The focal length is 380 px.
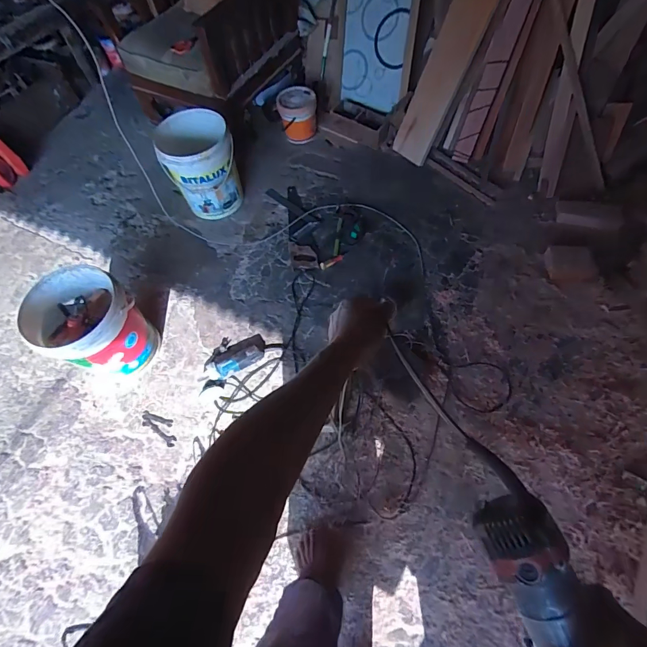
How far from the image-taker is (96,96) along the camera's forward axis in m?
2.239

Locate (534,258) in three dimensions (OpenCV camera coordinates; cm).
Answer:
(87.3, -26.9, 158.0)

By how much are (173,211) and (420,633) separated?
1.957 meters

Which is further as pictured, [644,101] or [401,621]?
[644,101]

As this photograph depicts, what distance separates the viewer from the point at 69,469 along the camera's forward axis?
1.336 metres

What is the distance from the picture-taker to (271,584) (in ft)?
3.684

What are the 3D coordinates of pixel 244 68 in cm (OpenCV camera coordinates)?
(-38.6, -124.9, 187.1)

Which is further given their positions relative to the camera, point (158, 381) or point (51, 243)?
point (51, 243)

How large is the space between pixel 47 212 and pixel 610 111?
2.682 m

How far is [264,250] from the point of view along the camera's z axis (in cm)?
171.6

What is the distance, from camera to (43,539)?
1240mm

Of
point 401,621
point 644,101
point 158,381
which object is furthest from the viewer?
point 644,101

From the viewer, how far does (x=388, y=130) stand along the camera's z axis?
191.9cm

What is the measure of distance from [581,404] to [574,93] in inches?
50.62

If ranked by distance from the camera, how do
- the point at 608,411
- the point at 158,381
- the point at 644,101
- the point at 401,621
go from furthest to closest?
1. the point at 644,101
2. the point at 158,381
3. the point at 608,411
4. the point at 401,621

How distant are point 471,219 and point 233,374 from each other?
1.217 meters

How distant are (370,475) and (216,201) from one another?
131.5 cm

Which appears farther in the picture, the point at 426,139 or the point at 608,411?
the point at 426,139

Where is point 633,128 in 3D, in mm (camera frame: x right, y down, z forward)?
(1326, -832, 1636)

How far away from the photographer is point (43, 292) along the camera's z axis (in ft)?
4.103

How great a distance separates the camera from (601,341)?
139.2 centimetres

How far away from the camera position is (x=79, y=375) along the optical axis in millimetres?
1506

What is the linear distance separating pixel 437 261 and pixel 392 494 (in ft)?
3.072
